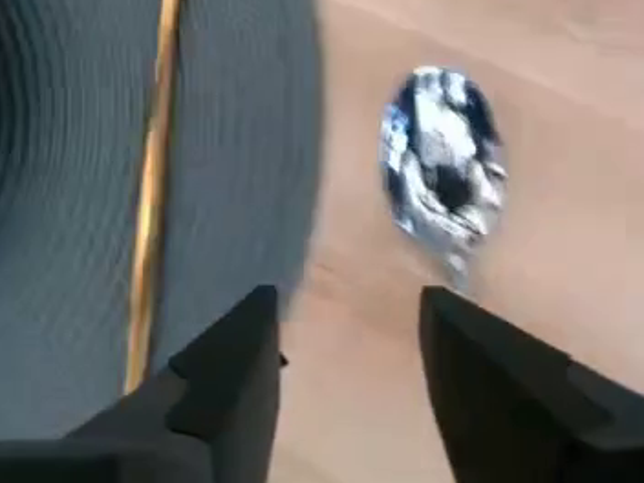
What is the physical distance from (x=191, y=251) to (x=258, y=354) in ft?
0.403

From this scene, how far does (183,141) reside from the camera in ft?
0.642

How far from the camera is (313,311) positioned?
0.626 feet

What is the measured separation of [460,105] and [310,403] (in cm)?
10.4

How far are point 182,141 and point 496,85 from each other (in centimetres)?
10.2

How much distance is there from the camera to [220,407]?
6.3 cm

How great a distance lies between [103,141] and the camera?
0.657ft

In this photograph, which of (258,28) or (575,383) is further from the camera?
(258,28)

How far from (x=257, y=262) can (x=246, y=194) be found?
0.022 meters

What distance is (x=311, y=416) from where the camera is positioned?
19.1cm

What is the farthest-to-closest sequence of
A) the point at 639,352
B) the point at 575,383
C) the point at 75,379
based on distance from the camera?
the point at 75,379
the point at 639,352
the point at 575,383

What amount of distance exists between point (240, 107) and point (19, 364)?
11.9 centimetres

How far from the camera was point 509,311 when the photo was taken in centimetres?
18.2

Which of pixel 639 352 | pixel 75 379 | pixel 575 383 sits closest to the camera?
pixel 575 383

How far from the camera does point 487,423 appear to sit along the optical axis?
0.080 m

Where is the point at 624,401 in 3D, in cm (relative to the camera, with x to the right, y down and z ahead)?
(3.3, 1.8, 6.7)

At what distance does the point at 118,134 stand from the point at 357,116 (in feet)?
0.269

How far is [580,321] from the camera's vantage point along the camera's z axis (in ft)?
0.585

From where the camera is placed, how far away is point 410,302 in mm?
186

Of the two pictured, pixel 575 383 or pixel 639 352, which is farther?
pixel 639 352

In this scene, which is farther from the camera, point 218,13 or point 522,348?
point 218,13

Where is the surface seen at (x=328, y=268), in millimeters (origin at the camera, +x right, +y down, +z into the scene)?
(2, 8, 190)

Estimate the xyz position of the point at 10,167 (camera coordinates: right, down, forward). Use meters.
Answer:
(-0.112, -0.027, 0.207)
